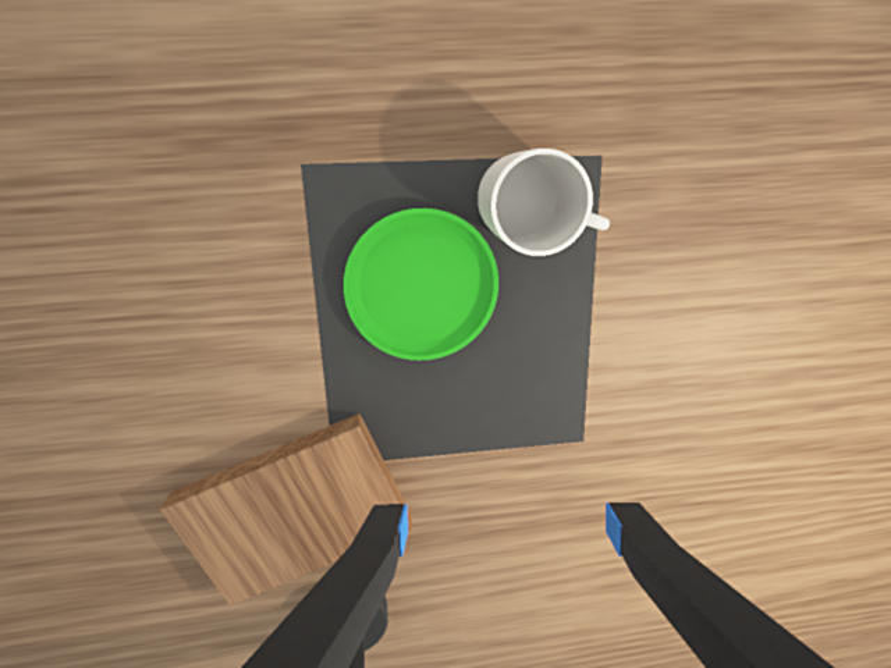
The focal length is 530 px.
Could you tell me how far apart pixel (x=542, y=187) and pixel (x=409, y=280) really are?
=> 13.8 centimeters.
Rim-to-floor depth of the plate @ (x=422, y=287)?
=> 1.0 centimeters.
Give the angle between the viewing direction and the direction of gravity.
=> 20 degrees.
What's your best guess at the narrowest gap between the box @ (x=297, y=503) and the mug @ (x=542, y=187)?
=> 20.6 centimeters.
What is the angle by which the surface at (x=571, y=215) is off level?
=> 88 degrees.
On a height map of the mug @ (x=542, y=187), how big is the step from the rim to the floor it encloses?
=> 6.2 centimeters.
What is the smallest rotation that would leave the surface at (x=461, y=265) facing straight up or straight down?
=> 0 degrees.
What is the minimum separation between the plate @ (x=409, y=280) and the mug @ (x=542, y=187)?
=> 0.9 centimeters.
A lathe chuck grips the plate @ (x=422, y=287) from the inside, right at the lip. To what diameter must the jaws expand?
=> 12.5 centimeters.
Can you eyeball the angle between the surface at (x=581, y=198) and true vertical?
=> 2 degrees.
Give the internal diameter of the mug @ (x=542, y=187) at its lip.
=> 7.1 centimeters.
